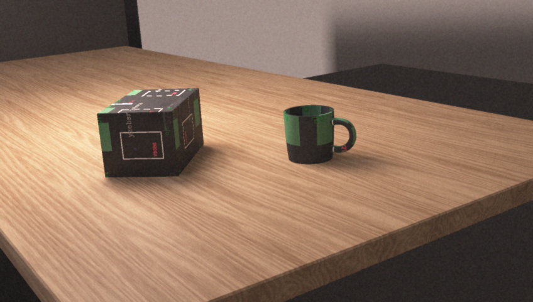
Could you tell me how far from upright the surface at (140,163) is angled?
Approximately 0°.
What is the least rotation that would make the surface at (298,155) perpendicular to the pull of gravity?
Approximately 84°.
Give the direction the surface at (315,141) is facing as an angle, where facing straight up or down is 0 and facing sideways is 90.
Approximately 87°.
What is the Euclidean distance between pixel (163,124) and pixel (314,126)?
Approximately 8 inches.
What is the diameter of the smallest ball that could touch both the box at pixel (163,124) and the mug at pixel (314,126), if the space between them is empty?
Approximately 6 inches.
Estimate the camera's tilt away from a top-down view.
Approximately 74°.
